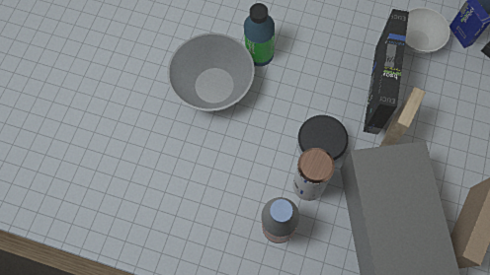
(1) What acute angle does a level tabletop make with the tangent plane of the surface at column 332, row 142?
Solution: About 0 degrees
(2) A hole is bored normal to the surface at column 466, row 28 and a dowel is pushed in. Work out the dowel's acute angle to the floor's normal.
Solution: About 90 degrees
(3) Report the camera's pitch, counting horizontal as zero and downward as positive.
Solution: About 71 degrees
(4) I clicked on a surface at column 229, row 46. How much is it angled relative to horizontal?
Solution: About 63 degrees
